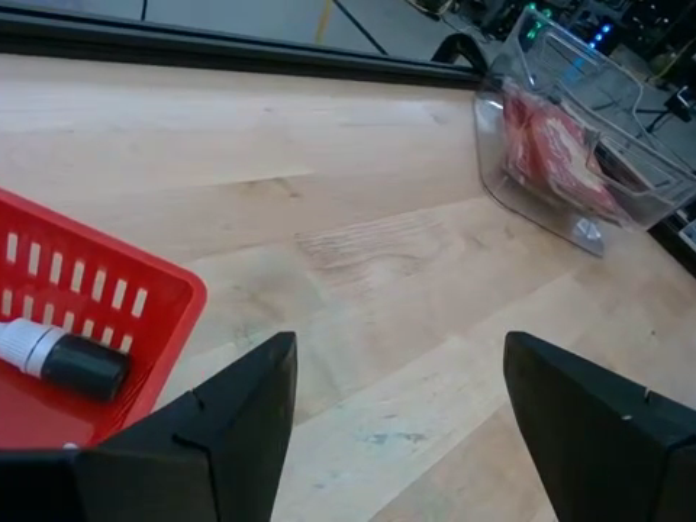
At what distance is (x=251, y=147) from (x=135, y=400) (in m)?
0.217

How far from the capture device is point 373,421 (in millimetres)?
219

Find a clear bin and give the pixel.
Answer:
(621, 138)

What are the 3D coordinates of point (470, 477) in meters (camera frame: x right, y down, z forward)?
(0.059, 0.104, 0.222)

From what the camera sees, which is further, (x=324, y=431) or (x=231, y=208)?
(x=231, y=208)

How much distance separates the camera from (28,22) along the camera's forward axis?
259 mm

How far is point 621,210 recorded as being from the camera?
422mm

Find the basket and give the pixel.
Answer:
[19,313]

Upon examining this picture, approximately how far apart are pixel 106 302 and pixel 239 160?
157 mm

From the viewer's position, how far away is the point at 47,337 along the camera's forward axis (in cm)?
15.8

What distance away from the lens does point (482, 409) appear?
9.96 inches

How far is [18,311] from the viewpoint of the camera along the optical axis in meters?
0.166

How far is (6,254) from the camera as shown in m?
0.153

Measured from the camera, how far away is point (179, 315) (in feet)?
0.494

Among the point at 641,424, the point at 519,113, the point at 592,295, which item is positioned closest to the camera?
the point at 641,424

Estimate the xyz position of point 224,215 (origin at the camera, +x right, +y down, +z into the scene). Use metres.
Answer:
(-0.068, -0.025, 0.259)

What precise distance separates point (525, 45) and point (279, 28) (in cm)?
232.6

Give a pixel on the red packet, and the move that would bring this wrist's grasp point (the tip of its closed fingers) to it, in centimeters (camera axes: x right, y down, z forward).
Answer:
(548, 145), offset (17.7, -12.9, 32.9)

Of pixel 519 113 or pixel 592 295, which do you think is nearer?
pixel 592 295

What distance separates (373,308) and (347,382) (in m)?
0.053
